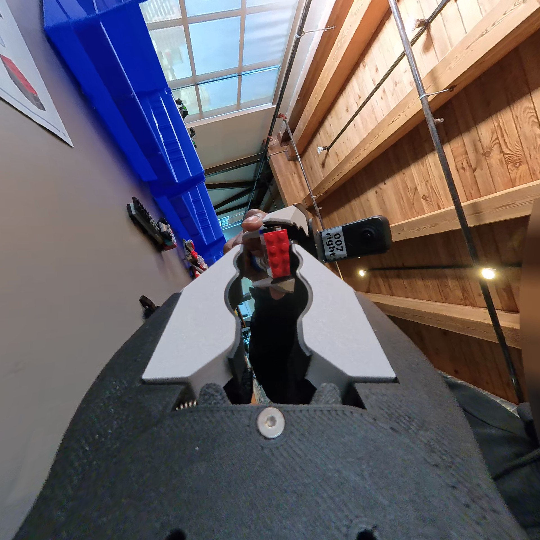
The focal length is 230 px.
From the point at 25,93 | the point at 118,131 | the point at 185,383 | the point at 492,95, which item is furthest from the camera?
the point at 492,95

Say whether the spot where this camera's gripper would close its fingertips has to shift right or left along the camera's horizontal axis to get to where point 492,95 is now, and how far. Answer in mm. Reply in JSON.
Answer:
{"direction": "right", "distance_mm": 1864}

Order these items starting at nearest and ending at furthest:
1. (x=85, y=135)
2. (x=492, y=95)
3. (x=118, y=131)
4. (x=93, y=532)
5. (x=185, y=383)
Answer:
(x=93, y=532), (x=185, y=383), (x=85, y=135), (x=118, y=131), (x=492, y=95)

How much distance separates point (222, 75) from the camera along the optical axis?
3.383 m

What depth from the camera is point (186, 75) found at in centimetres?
318.0

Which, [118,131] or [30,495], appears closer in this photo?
[30,495]

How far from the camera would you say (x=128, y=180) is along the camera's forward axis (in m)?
0.308

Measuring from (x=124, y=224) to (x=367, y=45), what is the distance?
4027 mm

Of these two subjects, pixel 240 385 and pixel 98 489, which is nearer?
pixel 98 489

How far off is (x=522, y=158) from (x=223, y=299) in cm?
290.3

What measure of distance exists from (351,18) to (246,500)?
3.937 m

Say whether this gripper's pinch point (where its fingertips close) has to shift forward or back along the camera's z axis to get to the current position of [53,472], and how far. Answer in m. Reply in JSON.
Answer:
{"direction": "back", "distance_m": 0.106}

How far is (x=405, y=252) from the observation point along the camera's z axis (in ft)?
11.243

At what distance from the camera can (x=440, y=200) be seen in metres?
2.638

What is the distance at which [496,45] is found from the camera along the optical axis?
5.221 feet

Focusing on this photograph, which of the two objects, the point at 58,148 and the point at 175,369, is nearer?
the point at 175,369

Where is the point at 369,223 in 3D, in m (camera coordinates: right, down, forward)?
(0.116, -0.054, 0.263)

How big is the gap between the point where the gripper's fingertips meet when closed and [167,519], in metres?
0.129

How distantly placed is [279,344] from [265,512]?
35.4cm

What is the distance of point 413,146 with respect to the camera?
2713 millimetres

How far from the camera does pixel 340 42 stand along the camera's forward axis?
2817 millimetres

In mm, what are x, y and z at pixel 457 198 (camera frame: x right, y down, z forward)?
(1569, -598, 1893)

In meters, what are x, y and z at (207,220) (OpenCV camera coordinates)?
(-0.172, -0.137, 0.630)

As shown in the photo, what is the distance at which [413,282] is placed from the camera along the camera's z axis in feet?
11.421

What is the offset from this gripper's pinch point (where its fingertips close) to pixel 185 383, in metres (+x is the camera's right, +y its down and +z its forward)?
(-0.024, 0.047, -0.090)

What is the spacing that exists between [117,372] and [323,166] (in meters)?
5.201

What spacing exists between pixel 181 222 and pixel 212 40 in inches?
145.56
